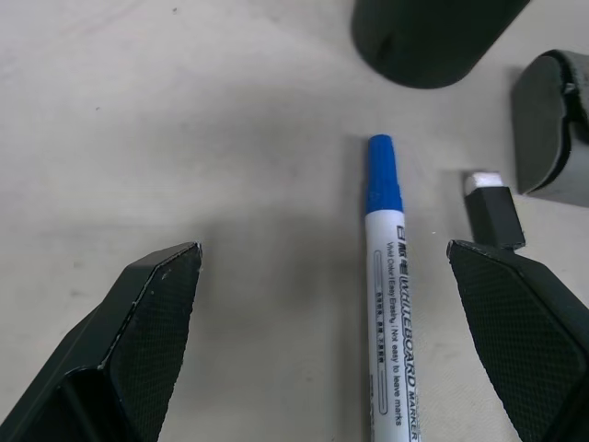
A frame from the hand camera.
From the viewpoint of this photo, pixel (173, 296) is 3.2 inches away.
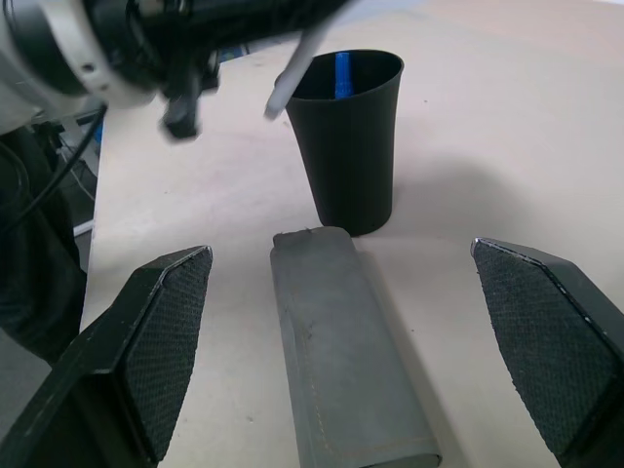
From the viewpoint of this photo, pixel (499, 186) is 12.0 inches away.
